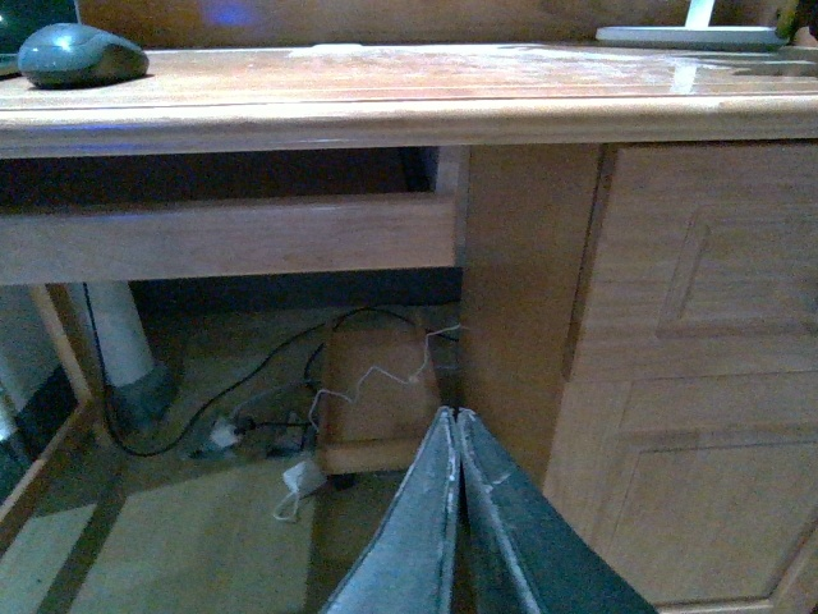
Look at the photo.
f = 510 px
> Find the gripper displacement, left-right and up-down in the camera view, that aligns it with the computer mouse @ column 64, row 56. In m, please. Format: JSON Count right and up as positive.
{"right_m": -0.252, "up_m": 0.048}
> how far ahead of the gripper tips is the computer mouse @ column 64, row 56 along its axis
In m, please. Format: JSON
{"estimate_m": 0.322}
